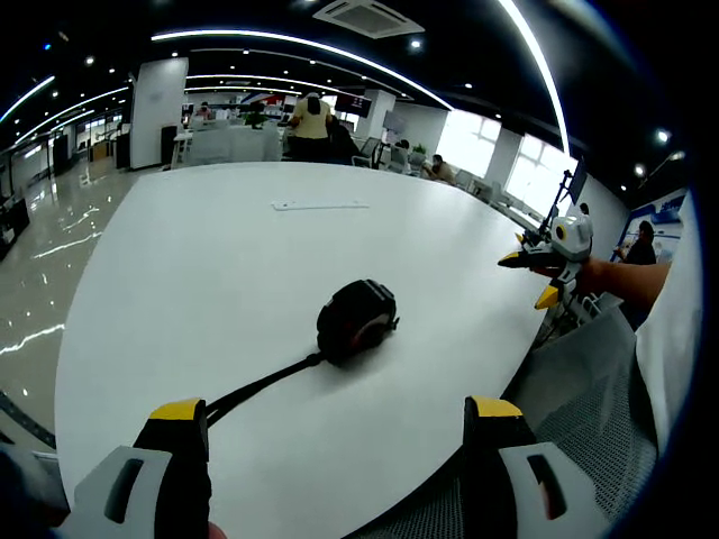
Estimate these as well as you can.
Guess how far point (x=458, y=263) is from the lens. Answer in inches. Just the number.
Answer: 21.1
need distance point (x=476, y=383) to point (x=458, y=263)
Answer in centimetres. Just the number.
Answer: 34.2
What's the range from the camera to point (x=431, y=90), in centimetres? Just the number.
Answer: 421.1
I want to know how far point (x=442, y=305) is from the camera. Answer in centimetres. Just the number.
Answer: 38.3
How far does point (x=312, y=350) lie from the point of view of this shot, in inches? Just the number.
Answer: 10.3
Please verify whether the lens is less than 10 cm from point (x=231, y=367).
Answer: no
